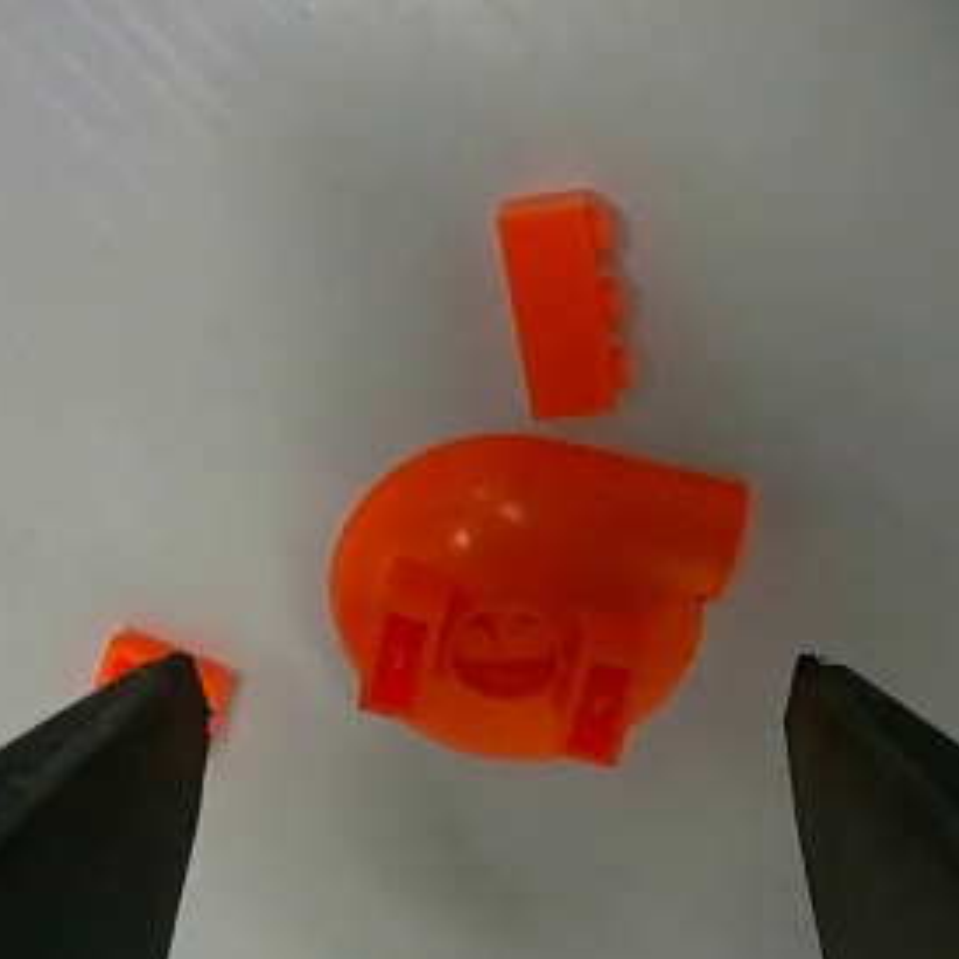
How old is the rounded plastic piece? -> Can't tell from the photo.
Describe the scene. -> Three bright orange-red plastic pieces lie on a plain pale grey surface. The biggest is a rounded, snail-like shape with a tube-like end, with a studded brick above it and a smaller piece at the left. Dark gripper fingers reach in from the lower left and lower right, the left one partly covering the smaller piece.
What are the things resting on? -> A plain pale grey surface.
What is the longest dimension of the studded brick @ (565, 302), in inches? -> 1.0
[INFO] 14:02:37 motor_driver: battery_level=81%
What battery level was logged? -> 81%
